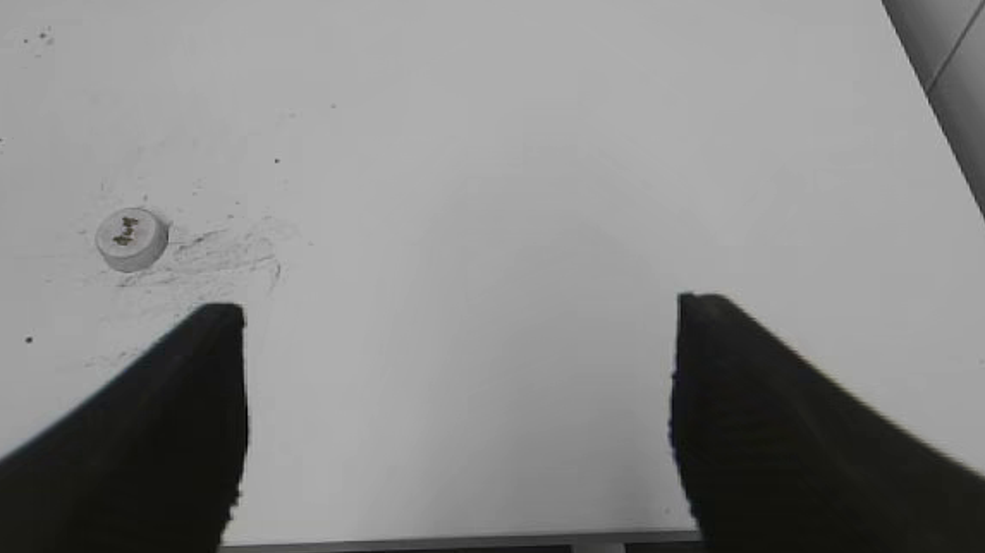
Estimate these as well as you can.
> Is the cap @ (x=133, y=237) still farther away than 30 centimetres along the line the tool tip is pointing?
Nope
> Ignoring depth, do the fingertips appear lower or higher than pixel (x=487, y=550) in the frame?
Higher
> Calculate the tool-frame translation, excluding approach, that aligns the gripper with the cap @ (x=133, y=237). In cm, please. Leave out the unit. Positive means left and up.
[15.0, -11.2]
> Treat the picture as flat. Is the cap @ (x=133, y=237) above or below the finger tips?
Above
